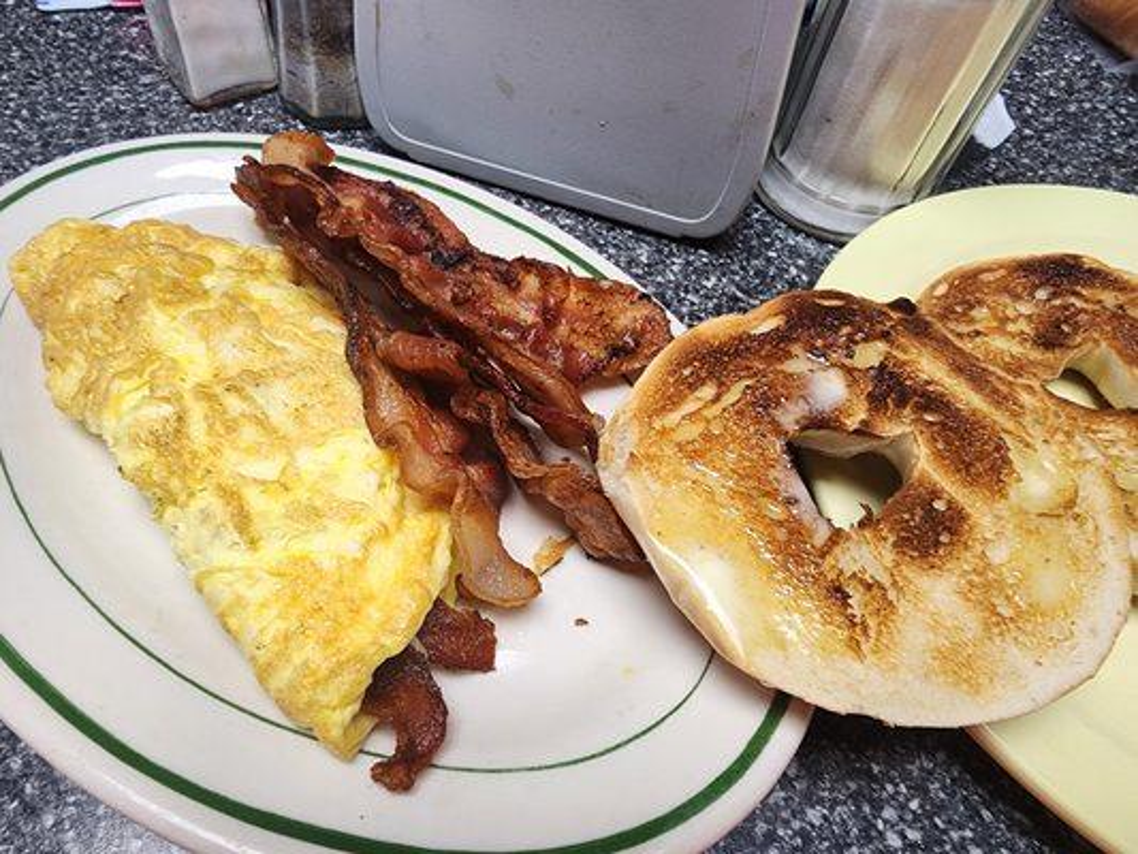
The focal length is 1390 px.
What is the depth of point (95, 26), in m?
0.455
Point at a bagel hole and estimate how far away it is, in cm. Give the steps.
Pixel: (850, 472)
Opposite edges: (795, 466), (904, 477)
Apparent span = √((904 - 795)² + (477 - 466)²) = 110 px
Real span ≈ 2.7 cm
Distance = focal length × real span / apparent span = 1390 × 2.7 / 110 = 34.1 cm
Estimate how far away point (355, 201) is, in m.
0.358
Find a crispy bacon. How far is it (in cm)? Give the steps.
Pixel: (402, 406)
Opposite edges: (253, 171), (522, 603)
Apparent span = √((522 - 253)² + (603 - 171)²) = 509 px
Real span ≈ 11.7 cm
Distance = focal length × real span / apparent span = 1390 × 11.7 / 509 = 32.0 cm
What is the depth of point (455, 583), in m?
0.319
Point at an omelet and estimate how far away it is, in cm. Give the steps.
Pixel: (242, 451)
Opposite edges: (84, 220), (370, 729)
Apparent span = √((370 - 84)² + (729 - 220)²) = 584 px
Real span ≈ 13.0 cm
Distance = focal length × real span / apparent span = 1390 × 13.0 / 584 = 30.9 cm
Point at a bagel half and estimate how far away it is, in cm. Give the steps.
Pixel: (904, 573)
Opposite edges: (635, 393), (1113, 637)
Apparent span = √((1113 - 635)² + (637 - 393)²) = 537 px
Real span ≈ 12.5 cm
Distance = focal length × real span / apparent span = 1390 × 12.5 / 537 = 32.4 cm
